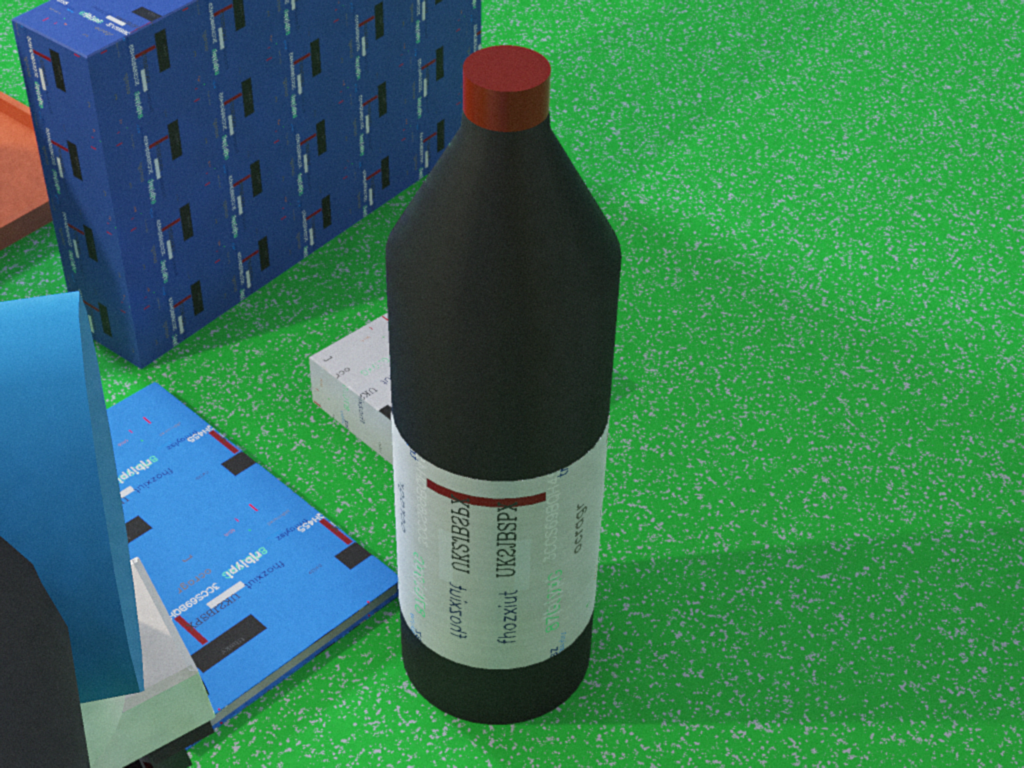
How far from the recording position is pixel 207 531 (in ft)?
2.661

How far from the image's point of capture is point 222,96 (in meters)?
0.868

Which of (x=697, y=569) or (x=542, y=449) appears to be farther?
(x=697, y=569)

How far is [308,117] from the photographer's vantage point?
3.062ft

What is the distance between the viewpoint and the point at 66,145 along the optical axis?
836 mm

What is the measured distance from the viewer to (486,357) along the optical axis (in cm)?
59.7

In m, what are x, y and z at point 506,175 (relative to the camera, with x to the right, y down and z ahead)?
(-0.002, -0.072, 0.573)

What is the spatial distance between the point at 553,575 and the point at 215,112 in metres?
0.335

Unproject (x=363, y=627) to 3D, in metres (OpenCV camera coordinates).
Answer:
(-0.070, 0.115, 0.783)

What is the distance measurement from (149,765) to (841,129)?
68.9cm

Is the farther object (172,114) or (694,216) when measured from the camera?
(694,216)

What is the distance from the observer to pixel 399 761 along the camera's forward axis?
72.7 cm

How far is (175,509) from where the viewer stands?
0.822 meters

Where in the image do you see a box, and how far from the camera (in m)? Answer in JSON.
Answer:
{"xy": [227, 140], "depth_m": 0.887}

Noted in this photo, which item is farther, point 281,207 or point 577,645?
point 281,207

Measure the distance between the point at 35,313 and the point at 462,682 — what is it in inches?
15.78

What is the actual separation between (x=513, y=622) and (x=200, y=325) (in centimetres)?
32.7

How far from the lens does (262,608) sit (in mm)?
776
